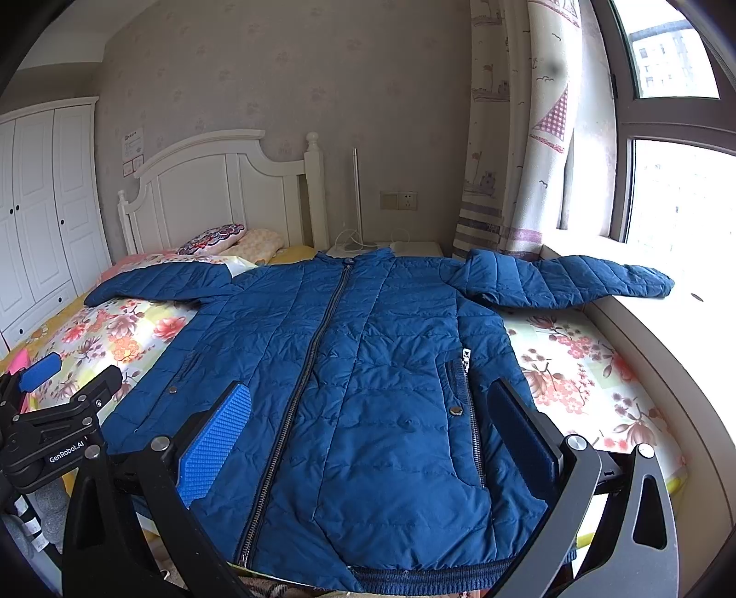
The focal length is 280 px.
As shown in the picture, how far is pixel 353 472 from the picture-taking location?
0.605 feet

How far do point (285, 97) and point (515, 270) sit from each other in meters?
1.249

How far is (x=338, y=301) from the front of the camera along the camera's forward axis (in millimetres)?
468

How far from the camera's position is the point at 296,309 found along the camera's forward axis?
1.481 feet

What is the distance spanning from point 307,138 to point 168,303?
0.960 metres

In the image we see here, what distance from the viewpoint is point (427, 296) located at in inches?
17.61

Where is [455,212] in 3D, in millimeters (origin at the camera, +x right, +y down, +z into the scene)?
(390, -418, 1217)

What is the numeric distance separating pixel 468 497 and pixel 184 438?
0.191m

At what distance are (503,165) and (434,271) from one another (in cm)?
56.8

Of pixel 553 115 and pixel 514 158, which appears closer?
pixel 553 115

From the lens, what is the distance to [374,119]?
1.056 meters

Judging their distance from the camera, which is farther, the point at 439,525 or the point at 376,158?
the point at 376,158

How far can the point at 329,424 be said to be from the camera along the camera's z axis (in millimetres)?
234

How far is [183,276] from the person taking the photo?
0.526 meters

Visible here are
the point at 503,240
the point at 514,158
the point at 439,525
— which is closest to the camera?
the point at 439,525

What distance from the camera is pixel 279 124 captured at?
1.090 meters

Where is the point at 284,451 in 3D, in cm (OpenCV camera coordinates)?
(-7.3, 12.8, 21.1)

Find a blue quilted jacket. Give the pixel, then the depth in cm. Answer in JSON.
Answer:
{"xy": [368, 377], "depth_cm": 29.3}
